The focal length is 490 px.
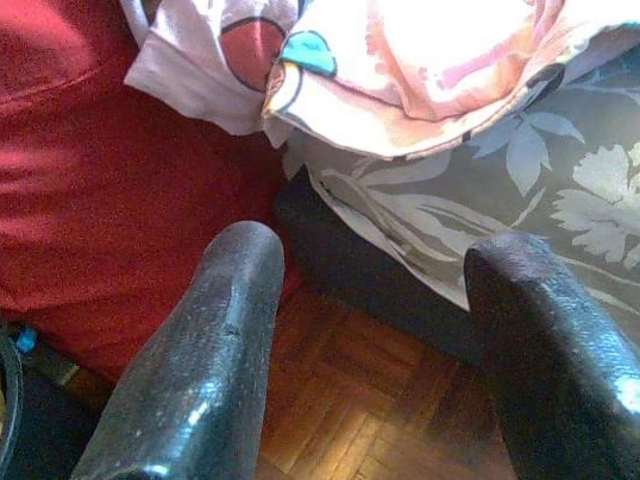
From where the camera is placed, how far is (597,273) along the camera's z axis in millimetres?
354

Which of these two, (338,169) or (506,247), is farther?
(338,169)

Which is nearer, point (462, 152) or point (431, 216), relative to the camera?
point (462, 152)

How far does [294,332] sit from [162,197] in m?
0.307

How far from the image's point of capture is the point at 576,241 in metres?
0.346

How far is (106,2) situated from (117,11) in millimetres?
11

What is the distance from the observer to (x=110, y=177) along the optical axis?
0.481m

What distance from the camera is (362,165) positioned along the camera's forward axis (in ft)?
1.419

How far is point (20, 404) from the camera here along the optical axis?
17.52 inches

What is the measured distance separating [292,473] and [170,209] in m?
0.371

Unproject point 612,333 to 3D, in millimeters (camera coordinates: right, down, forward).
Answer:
(39, 12, 63)

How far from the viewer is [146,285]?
22.69 inches

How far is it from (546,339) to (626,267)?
1.081ft

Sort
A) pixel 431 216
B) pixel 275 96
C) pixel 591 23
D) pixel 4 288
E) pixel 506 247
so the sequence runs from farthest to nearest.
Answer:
pixel 4 288, pixel 431 216, pixel 275 96, pixel 591 23, pixel 506 247

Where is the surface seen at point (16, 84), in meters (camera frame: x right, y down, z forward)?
(-0.240, -0.123, 0.380)

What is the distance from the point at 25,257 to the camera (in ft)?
1.549

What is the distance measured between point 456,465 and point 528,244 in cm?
58.8

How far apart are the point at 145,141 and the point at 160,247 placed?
0.434 feet

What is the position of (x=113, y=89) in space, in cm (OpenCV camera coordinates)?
(-18.9, -13.7, 43.7)

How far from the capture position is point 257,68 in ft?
1.356

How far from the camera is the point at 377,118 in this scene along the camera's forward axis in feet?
1.164

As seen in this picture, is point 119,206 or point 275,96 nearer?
point 275,96

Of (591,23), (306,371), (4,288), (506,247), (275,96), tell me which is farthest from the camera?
(306,371)
